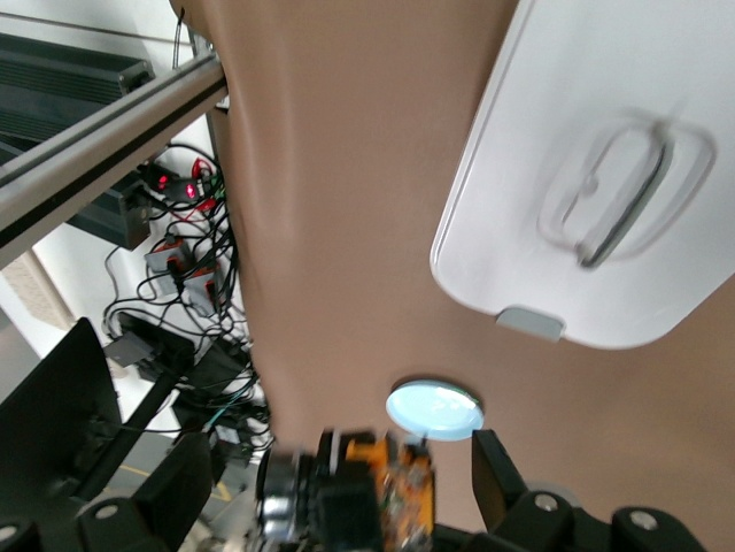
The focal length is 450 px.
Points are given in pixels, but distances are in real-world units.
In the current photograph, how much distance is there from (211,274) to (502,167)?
53.7 centimetres

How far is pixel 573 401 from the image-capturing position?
2.428ft

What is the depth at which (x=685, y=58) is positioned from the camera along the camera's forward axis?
26.9cm

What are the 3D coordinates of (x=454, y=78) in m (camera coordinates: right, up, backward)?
(0.087, 0.205, -0.456)

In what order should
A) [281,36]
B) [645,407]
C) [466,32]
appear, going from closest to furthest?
[466,32] < [281,36] < [645,407]

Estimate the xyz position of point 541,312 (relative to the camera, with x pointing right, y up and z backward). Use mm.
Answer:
(165, -33, -428)

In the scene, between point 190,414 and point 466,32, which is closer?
point 466,32

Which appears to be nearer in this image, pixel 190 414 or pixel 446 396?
pixel 446 396

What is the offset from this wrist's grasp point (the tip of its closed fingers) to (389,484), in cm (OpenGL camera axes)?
(2.5, -8.6, -14.9)

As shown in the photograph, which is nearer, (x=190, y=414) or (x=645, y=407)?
(x=645, y=407)

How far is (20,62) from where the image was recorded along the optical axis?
544 mm

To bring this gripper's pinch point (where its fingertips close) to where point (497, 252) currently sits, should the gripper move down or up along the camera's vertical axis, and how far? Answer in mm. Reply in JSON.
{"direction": "up", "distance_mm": 82}

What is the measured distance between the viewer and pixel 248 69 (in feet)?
1.615

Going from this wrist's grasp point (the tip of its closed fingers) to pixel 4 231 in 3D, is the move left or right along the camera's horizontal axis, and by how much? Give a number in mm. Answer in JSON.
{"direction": "left", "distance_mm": 227}

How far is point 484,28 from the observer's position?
41.9 centimetres

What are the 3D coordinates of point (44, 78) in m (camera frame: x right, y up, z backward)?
(-0.401, 0.244, -0.541)

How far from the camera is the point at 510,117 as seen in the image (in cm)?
32.0

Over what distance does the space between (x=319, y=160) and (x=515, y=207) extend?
0.281 metres

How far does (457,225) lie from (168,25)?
1.343 ft

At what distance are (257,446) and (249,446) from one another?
0.024 metres

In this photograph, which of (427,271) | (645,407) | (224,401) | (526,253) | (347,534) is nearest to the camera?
(347,534)

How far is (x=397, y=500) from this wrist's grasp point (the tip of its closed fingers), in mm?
180

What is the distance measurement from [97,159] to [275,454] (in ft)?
0.891

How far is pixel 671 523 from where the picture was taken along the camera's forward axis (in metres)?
0.093

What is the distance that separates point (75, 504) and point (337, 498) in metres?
0.827

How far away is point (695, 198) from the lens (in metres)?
0.323

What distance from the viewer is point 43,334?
42.42 inches
